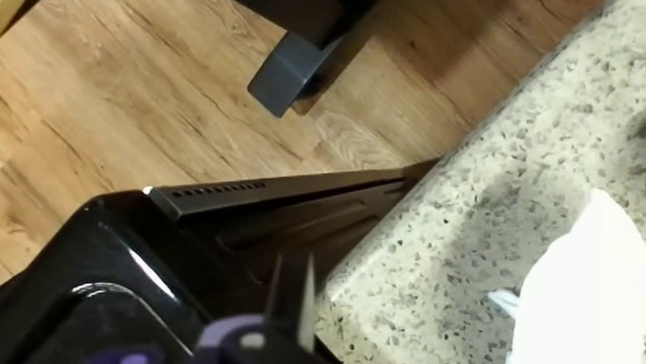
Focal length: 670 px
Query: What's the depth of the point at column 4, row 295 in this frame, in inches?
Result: 13.0 inches
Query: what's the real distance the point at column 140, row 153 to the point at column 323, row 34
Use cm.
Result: 44.3 centimetres
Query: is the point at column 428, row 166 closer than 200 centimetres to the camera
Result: Yes
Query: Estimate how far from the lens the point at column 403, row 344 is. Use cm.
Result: 33.1 centimetres
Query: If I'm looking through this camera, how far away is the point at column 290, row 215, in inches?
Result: 20.1 inches
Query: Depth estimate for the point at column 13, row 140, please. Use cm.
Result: 136.7 centimetres
